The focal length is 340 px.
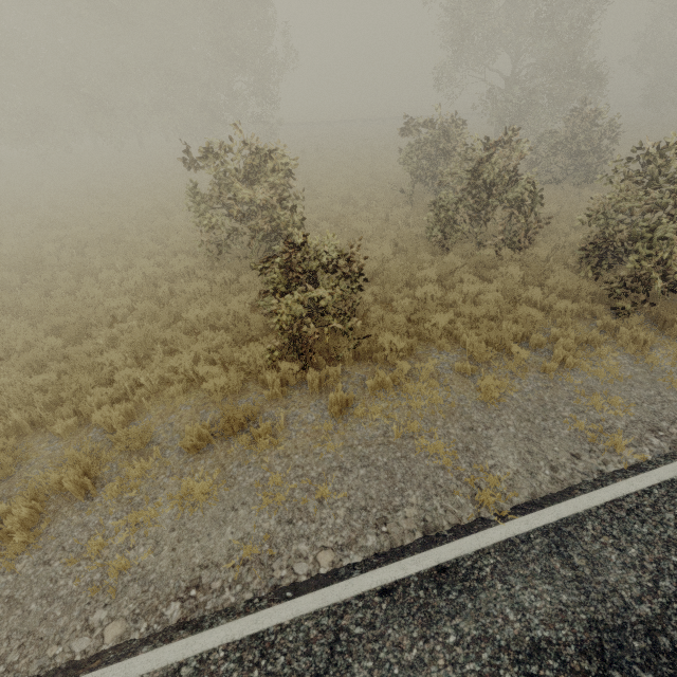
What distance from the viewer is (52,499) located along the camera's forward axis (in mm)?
4836

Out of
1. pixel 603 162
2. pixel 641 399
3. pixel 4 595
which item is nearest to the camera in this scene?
pixel 4 595

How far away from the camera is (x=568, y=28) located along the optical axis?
63.1ft

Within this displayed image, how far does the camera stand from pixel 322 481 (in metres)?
4.91

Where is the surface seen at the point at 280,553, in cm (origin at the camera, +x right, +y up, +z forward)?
(-71, -266, 418)

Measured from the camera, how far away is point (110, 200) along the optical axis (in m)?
16.5

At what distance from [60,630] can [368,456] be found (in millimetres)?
4027

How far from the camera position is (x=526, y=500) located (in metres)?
4.56

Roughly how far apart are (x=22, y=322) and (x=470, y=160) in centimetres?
1294

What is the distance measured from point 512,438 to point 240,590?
4368 mm

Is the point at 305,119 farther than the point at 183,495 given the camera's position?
Yes

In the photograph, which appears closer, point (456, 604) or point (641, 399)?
point (456, 604)

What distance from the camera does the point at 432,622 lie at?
3455 millimetres

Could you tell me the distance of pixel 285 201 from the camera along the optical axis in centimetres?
923

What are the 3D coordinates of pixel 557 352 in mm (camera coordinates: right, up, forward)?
(4311, -280, 6648)

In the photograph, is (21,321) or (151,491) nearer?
(151,491)

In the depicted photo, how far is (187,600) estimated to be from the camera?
12.5 ft

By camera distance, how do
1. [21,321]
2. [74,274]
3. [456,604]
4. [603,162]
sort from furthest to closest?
[603,162] > [74,274] > [21,321] > [456,604]

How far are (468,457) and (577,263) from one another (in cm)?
770

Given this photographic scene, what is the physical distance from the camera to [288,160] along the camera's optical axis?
30.3ft

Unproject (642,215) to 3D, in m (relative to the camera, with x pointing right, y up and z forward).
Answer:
(7.11, 2.88, 7.91)

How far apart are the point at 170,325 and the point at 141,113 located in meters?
25.3
